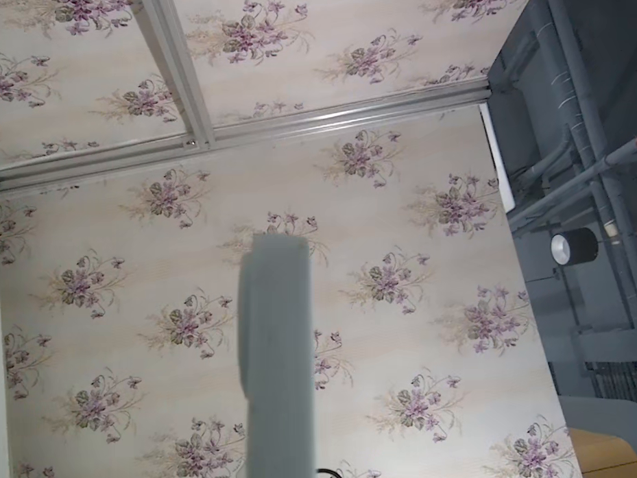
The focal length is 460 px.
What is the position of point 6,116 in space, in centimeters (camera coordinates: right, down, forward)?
(-50.4, -18.2, 71.1)

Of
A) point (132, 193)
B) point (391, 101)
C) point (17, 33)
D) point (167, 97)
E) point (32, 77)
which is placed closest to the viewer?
point (17, 33)

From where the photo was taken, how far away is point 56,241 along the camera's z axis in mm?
841

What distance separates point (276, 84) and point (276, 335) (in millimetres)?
788

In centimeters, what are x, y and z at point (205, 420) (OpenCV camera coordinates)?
(-20.7, 30.5, 79.8)

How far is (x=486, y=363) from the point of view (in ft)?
2.852

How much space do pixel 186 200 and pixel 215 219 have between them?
6.7 cm

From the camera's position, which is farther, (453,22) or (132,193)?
(132,193)

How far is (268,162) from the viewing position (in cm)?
91.5

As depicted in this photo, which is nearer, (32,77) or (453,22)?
(32,77)

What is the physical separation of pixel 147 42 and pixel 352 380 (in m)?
0.616

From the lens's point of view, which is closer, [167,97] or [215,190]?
[167,97]

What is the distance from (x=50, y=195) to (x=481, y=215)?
2.745 ft

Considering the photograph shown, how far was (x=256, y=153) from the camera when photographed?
3.005 feet

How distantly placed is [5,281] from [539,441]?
1014 mm

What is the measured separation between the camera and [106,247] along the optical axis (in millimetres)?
849

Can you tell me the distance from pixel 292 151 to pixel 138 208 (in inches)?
12.47

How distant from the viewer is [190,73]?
673 millimetres

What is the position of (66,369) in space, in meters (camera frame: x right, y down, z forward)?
(-0.462, 0.222, 0.791)

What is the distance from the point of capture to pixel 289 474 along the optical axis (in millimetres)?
67

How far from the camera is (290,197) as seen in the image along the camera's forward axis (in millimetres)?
904

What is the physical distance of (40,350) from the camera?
2.601 ft

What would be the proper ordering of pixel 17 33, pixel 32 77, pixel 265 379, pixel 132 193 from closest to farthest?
1. pixel 265 379
2. pixel 17 33
3. pixel 32 77
4. pixel 132 193
